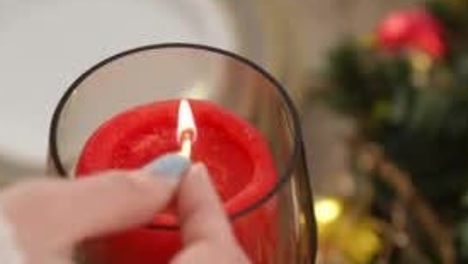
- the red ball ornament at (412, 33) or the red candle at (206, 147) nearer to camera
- the red candle
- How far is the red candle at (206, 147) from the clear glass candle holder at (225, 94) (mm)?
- around 25 mm
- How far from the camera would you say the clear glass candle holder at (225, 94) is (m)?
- around 0.561 m
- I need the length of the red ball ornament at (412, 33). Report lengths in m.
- around 0.037 m
